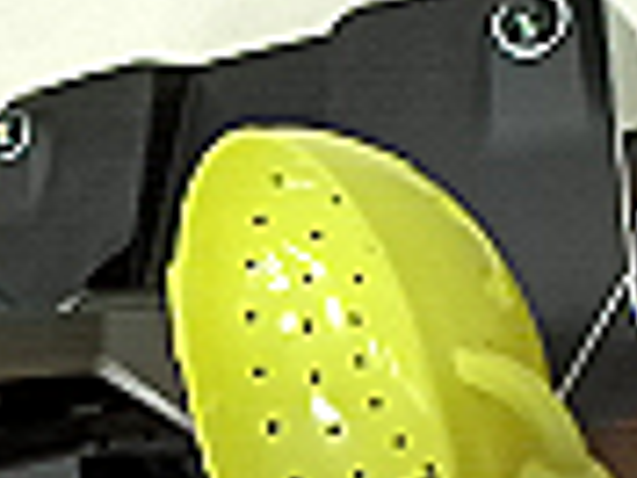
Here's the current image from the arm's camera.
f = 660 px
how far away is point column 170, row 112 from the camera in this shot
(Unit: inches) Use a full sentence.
From the lens, point column 170, row 112 is about 26.1 inches away.

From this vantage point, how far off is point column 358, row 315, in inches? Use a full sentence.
From where the picture was taken, point column 358, row 315 is about 8.1 inches away.

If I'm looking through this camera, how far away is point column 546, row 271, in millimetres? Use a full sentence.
The range from the camera to point column 546, row 271 is 421 millimetres.

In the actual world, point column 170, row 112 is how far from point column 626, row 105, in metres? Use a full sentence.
Point column 170, row 112 and point column 626, row 105 are 0.425 metres apart.

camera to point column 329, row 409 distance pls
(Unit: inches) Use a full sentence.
Point column 329, row 409 lies at roughly 8.2 inches from the camera.

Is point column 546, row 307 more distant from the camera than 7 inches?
yes

